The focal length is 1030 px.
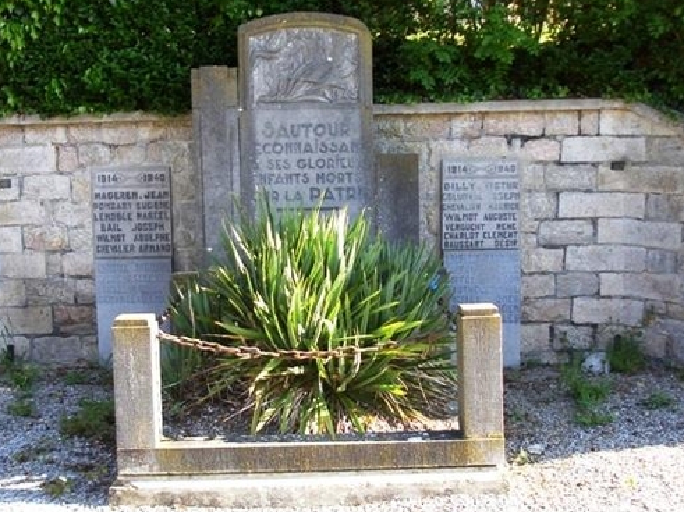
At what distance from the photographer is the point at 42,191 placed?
288 inches

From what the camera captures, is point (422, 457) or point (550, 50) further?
point (550, 50)

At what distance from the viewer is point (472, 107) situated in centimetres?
721

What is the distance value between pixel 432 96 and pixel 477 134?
1.35ft

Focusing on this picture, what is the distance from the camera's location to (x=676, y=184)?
712cm

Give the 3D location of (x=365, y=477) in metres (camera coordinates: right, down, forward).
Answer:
(0.11, 1.03, 4.81)

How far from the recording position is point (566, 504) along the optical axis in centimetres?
481

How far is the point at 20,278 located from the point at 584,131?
415 centimetres

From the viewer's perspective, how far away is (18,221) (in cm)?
735

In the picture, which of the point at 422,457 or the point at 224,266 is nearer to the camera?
the point at 422,457

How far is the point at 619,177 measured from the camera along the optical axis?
7.30 metres

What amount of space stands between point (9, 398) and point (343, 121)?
111 inches

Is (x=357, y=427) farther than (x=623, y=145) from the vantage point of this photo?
No

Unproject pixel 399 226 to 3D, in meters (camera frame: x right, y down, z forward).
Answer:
(0.39, -0.20, 7.03)

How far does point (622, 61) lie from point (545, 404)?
8.09 ft

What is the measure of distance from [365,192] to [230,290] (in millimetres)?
1779

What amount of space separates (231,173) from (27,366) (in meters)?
2.03

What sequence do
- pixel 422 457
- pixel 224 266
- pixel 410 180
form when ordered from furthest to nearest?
1. pixel 410 180
2. pixel 224 266
3. pixel 422 457

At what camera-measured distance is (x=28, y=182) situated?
7.31m

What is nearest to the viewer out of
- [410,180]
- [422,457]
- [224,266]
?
[422,457]

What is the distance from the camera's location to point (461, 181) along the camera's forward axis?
7.29m

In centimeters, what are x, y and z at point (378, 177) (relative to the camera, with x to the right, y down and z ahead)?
(24, -53, 699)

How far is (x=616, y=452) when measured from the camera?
217 inches
